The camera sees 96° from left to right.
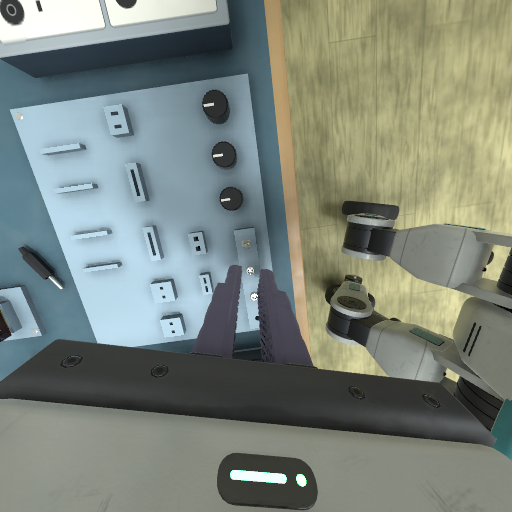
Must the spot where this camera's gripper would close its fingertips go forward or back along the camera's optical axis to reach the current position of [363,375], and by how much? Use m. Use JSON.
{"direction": "back", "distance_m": 0.131}

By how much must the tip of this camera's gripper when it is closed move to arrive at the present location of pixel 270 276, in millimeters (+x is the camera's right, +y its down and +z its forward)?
(18, -5, -20)

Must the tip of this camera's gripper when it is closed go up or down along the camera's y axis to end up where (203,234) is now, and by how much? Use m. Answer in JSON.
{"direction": "up", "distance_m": 0.043}

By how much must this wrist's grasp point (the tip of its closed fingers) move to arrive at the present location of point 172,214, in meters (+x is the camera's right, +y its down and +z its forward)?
(-0.077, -0.062, 0.018)

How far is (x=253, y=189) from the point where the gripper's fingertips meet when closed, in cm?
8.7

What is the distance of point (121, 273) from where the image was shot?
0.789 feet

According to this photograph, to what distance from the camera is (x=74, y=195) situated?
0.219 metres

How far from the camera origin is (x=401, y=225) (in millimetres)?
1052

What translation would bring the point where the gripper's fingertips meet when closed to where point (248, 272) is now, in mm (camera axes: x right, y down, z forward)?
(-2, -5, 23)

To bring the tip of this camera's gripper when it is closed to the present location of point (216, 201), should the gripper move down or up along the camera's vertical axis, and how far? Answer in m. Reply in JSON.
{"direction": "up", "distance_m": 0.075}

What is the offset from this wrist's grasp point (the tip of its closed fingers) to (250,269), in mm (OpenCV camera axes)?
(0, -8, 24)

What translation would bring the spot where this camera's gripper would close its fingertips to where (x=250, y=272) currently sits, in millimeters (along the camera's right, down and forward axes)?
(0, -5, 23)

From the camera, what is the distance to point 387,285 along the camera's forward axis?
3.709 ft

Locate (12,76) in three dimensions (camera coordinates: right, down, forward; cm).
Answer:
(-21.1, -15.6, 19.7)

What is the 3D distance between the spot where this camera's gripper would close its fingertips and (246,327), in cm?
8.1

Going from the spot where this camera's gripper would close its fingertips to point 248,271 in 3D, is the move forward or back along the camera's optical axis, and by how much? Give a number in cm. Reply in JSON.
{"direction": "forward", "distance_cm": 2.2}

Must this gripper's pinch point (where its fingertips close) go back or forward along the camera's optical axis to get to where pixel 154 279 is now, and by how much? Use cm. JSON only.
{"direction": "forward", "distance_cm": 3.6}
